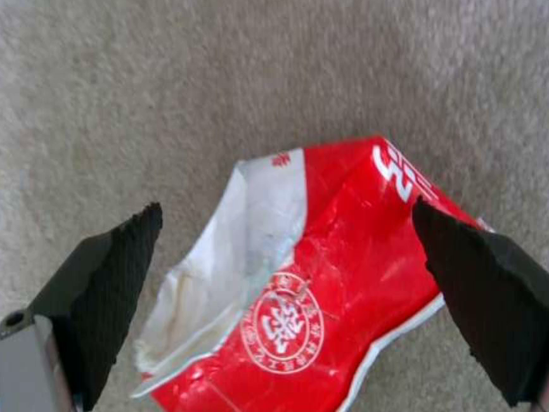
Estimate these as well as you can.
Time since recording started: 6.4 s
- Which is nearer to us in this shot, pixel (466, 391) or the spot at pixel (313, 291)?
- the spot at pixel (313, 291)
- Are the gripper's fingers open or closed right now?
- The gripper is open, with a wide gap between its two fingers.
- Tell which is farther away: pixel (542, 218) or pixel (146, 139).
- pixel (146, 139)
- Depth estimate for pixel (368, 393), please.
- 16.8 cm
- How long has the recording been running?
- The recording has been running for 6.4 seconds.
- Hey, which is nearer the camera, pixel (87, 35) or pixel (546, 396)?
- pixel (546, 396)
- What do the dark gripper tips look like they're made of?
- Black rubber or soft plastic.
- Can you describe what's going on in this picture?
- A crumpled red and white wrapper or packet with white printed characters and a round emblem lies on a speckled grey-brown surface. Two dark gripper fingers reach in from the left and right edges, on either side of it.
